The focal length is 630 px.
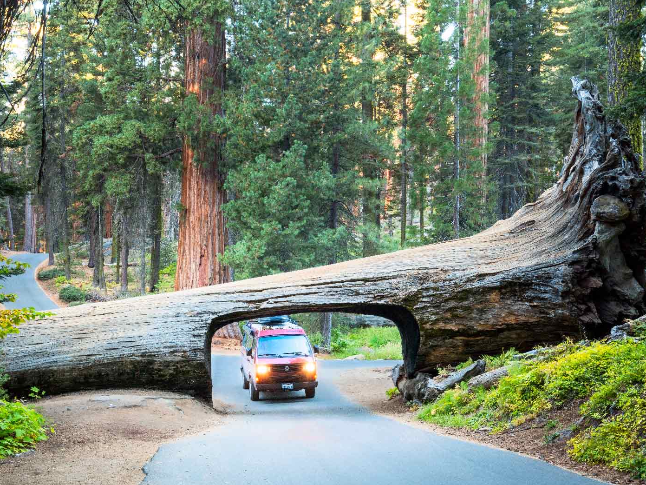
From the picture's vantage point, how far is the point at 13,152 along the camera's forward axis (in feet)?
181

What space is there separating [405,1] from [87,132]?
20.0m

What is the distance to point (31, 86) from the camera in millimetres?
4587

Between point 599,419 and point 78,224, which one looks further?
point 78,224

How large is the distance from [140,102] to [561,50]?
21931 millimetres

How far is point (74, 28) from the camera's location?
2721 centimetres

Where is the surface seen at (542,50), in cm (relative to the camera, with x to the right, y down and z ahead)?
(1137, -999, 3385)

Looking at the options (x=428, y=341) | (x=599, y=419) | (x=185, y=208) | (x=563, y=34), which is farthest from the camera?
(x=563, y=34)

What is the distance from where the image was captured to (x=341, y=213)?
28735 mm

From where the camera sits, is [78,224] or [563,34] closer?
[563,34]

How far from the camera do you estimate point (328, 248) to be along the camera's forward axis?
1031 inches

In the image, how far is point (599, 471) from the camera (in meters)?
6.89

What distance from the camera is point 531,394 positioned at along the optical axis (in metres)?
9.60

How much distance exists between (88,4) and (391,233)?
25670 millimetres

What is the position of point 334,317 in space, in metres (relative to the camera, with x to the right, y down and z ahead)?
(0.59, 4.03, 33.89)

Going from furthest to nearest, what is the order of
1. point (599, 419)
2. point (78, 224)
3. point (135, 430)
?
point (78, 224) → point (135, 430) → point (599, 419)

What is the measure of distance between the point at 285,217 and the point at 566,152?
38.3ft

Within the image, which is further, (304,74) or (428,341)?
(304,74)

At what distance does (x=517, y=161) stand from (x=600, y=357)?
24777mm

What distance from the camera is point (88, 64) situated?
30326 mm

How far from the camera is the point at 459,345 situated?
1362 centimetres

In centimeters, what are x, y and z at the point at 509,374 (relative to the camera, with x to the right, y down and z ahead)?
(311, 221, 1081)

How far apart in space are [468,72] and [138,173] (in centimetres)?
1442
